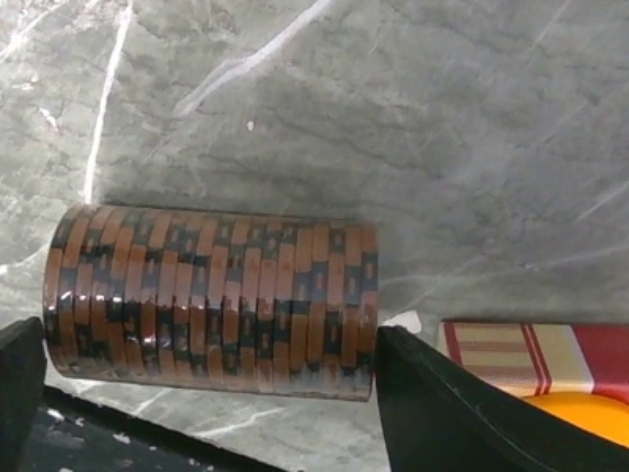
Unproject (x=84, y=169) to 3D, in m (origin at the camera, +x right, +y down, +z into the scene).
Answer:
(-0.055, -0.016, 0.157)

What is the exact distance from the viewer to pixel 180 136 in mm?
152

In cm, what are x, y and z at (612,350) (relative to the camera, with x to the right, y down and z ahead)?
(7.2, 2.8, 17.5)

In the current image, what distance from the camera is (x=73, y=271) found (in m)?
0.135

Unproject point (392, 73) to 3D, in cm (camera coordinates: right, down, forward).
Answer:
(1.5, -3.4, 14.4)

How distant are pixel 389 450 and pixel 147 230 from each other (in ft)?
0.216

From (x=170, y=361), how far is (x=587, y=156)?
0.327 ft

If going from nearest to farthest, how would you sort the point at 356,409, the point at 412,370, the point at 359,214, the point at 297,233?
the point at 412,370, the point at 297,233, the point at 359,214, the point at 356,409

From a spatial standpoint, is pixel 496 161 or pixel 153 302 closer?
pixel 153 302

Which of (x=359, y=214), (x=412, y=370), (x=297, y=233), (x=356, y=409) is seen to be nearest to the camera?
(x=412, y=370)

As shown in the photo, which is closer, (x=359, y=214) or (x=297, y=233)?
(x=297, y=233)

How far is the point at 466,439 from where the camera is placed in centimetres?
9.3

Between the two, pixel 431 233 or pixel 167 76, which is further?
pixel 431 233

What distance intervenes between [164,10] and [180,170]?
0.037 m

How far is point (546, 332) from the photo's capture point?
179 millimetres

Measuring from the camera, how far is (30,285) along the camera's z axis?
7.03 inches

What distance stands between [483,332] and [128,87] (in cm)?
10.6

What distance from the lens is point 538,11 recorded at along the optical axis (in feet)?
0.450

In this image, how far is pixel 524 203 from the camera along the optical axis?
16.3 centimetres

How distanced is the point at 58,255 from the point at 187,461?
110 millimetres

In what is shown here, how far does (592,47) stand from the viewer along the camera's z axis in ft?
0.465

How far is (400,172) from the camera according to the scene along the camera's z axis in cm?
15.8

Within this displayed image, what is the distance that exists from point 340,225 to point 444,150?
0.094 feet
